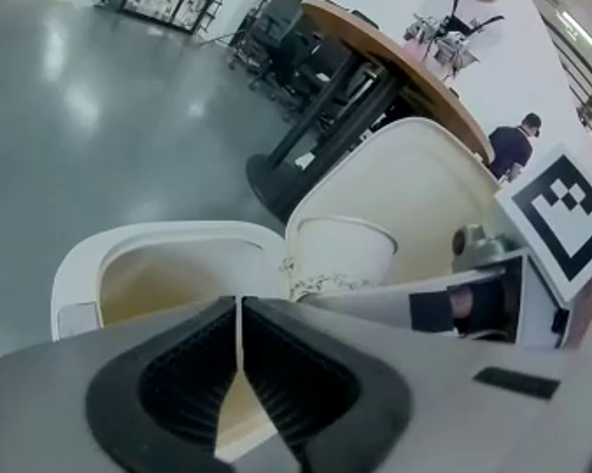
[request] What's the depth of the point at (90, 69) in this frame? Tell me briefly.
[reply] Along the camera's viewing axis, the point at (90, 69) is 0.82 m out.
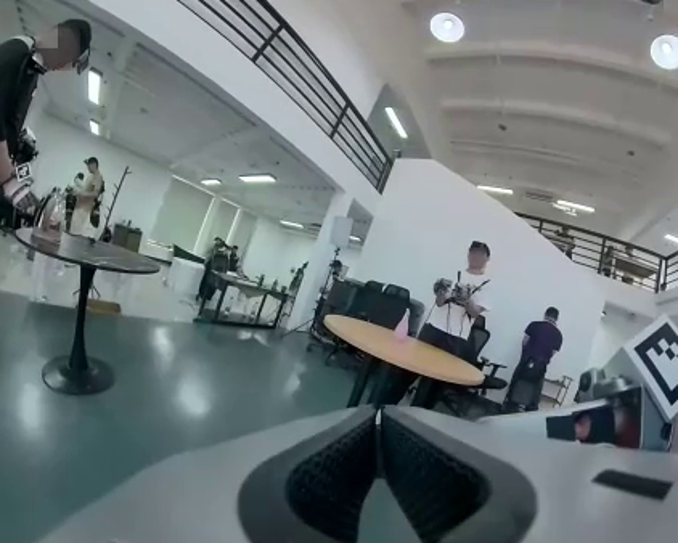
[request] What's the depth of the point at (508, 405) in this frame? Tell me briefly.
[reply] Along the camera's viewing axis, the point at (508, 405) is 2.32 m out.
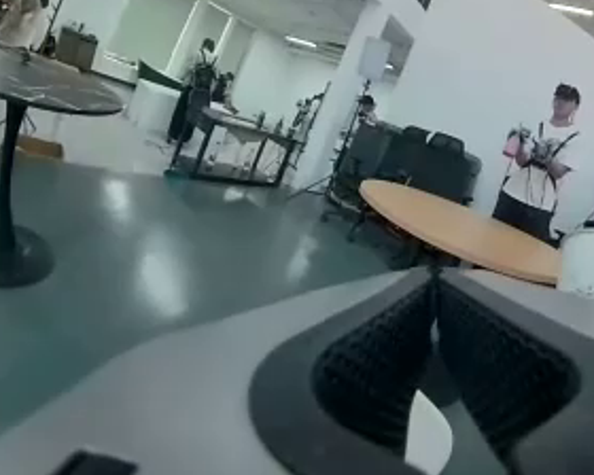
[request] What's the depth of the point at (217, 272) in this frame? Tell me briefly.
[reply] Along the camera's viewing axis, the point at (217, 272) is 1.48 m out.
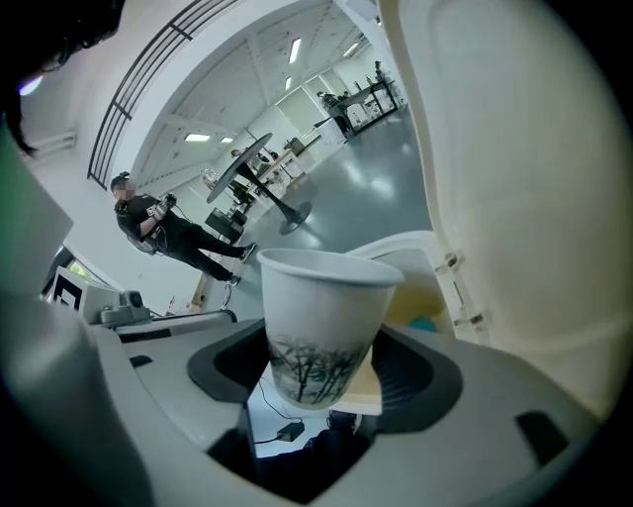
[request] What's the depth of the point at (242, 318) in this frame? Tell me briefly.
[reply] Along the camera's viewing axis, the point at (242, 318) is 1.09 m out.
